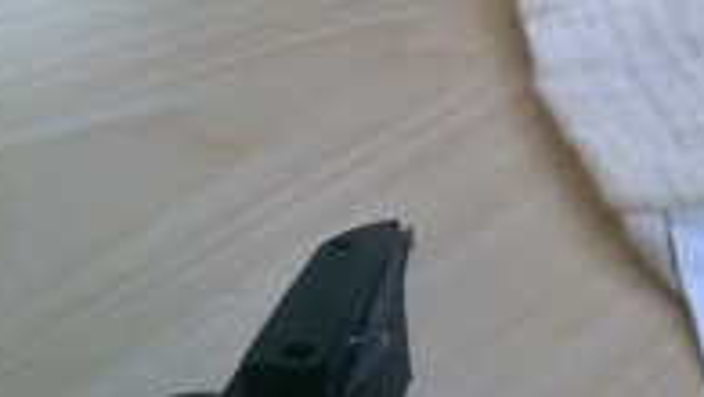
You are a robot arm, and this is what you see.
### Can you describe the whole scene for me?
A pale surface with a wood grain fills most of the view, and the picture is rather blurry. A dark, angular gripper tip comes up from the bottom edge. On the right there is a whitish, textured piece that looks like cloth, with a pale bluish patch beside it.

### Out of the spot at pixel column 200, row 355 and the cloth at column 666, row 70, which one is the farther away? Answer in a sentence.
The cloth at column 666, row 70, it's more distant.

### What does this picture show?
It shows a dark gripper finger over a light wood-grain surface, with part of a white textured cloth at the upper right.

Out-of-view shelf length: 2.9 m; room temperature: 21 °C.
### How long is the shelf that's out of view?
2.9 m

